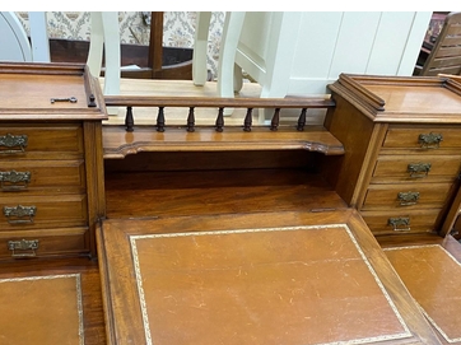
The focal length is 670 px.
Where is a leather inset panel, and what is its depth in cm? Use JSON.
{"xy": [259, 293], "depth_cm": 141.3}
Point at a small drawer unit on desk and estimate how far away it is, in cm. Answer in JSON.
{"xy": [408, 149], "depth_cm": 162.8}
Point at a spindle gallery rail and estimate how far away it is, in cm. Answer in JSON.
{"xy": [220, 126], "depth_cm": 162.9}
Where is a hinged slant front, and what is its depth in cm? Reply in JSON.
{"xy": [252, 308], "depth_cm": 138.0}
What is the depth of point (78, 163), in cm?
143.9
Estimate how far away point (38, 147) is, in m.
1.397
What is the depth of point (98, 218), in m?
1.517
